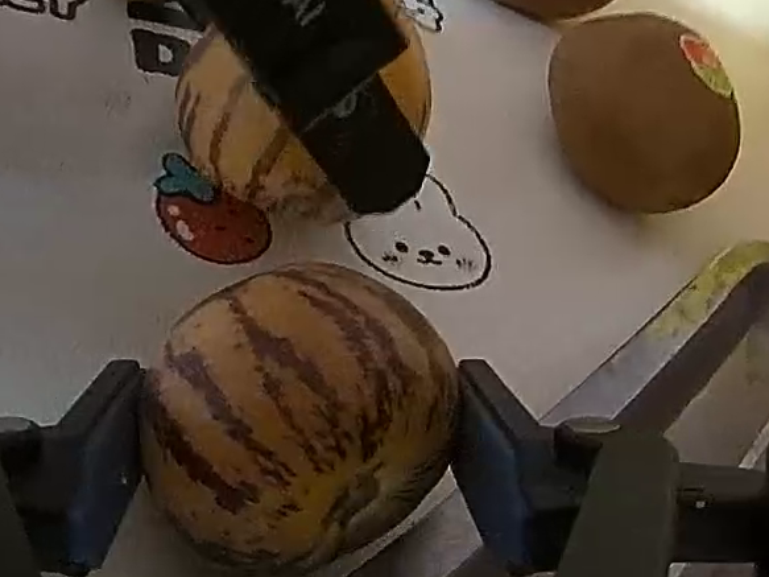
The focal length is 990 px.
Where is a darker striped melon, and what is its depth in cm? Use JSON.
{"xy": [298, 407], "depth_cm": 11.8}
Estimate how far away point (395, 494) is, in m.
0.122
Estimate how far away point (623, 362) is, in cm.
21.6
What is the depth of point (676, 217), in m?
0.292
